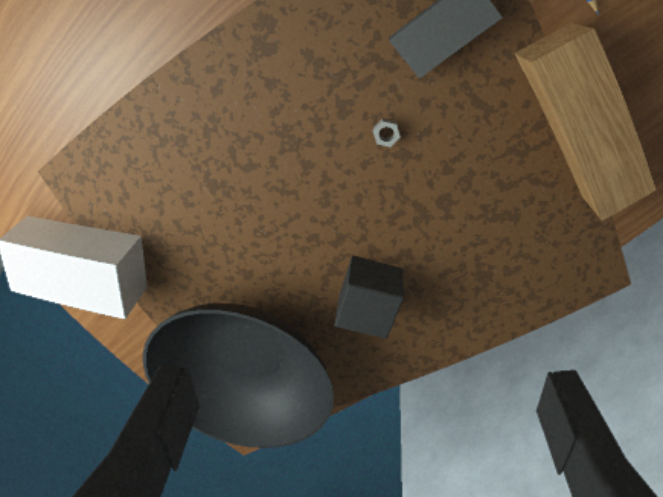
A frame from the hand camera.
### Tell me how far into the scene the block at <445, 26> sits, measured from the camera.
Approximately 10.2in.

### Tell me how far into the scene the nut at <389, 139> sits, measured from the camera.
Approximately 12.4in.

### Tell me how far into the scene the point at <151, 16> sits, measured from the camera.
Approximately 11.5in.

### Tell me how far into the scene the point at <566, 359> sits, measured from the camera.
Approximately 27.0in.

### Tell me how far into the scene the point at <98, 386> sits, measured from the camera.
Approximately 65.4in.

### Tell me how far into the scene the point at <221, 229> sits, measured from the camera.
Approximately 14.5in.

